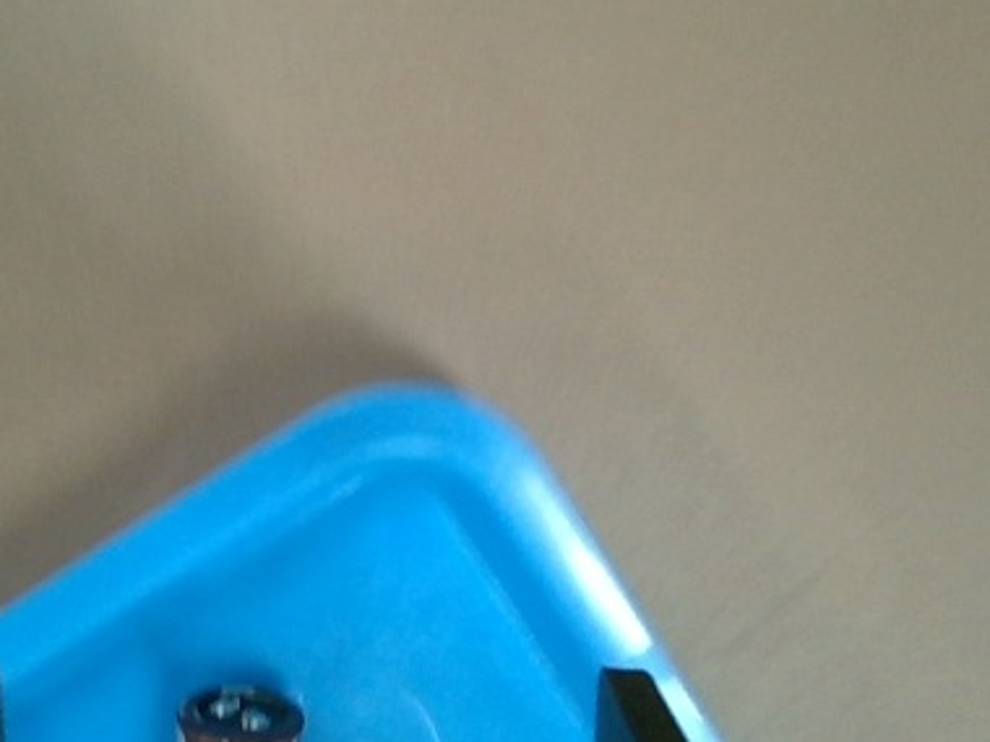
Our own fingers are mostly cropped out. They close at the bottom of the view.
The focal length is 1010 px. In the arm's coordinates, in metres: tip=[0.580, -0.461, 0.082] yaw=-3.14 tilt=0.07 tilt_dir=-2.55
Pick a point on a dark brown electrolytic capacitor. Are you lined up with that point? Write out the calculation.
Dark brown electrolytic capacitor: pixel (240, 732)
Where the gripper would land: (301, 593)
Gap right in the image ≈ -0.013 m
Gap up in the image ≈ -0.023 m
Image right, in the arm's axes = (cos(yaw), sin(yaw)) = (cos(-3.14), sin(-3.14)) = (-1.000, -0.002)
Image up, in the arm's axes = (-sin(yaw), cos(yaw)) = (0.002, -1.000)
Move = gap right × image right + gap up × image up = -0.013 × (-1.000, -0.002) + (-0.023) × (0.002, -1.000) = (0.013, 0.023) m
Goal = tip + move = (0.580, -0.461) + (0.013, 0.023) = (0.593, -0.438) m
Distance to move = √(0.013² + 0.023²) = 0.026 m
Lined up (within 0.02 m)? 0.026 ≥ 0.02, so no
